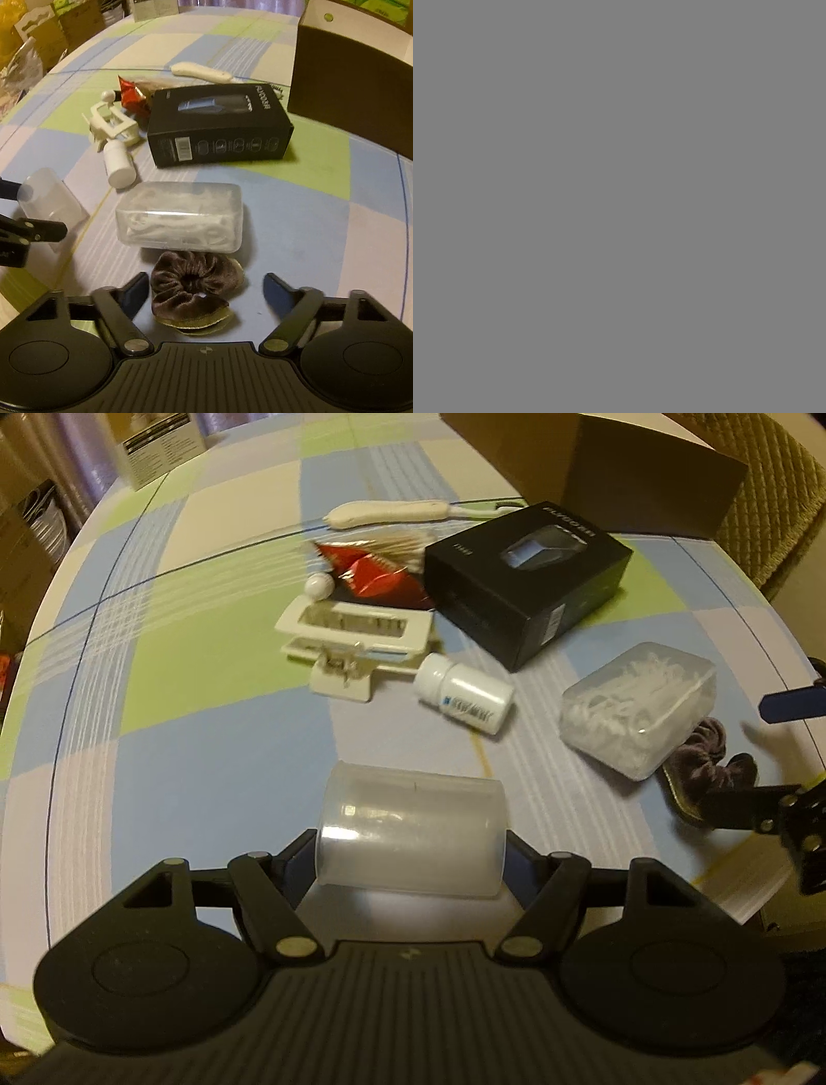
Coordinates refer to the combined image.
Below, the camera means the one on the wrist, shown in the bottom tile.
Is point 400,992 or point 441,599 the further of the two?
point 441,599

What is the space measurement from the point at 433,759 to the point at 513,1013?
0.153 m

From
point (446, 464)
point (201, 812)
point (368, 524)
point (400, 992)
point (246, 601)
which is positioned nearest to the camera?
point (400, 992)

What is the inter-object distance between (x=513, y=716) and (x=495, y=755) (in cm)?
2.6

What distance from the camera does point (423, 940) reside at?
6.11 inches

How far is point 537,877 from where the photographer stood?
106 millimetres

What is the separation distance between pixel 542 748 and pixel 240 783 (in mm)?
160

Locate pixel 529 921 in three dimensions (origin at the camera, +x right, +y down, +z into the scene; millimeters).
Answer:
(24, 36, 70)

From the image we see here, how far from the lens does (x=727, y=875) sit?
0.157 meters

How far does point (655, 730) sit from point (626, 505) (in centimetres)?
25.0

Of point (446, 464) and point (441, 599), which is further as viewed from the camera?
point (446, 464)

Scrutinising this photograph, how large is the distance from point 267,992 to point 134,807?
19.5 centimetres

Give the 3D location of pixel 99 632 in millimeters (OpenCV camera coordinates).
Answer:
(-279, -100, 251)

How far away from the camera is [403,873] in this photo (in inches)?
5.49

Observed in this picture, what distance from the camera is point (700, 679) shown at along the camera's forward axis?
6.24 inches

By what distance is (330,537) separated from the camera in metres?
0.283

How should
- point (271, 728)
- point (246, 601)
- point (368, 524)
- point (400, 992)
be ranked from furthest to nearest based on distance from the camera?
point (368, 524) > point (246, 601) > point (271, 728) > point (400, 992)

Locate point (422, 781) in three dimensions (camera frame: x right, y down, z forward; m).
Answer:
(0.005, 0.015, 0.152)

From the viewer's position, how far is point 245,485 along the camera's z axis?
1.114ft

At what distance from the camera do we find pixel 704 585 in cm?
26.5

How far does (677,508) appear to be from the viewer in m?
0.262

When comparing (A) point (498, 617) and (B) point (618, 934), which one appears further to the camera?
(A) point (498, 617)

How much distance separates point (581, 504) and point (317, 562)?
0.743ft
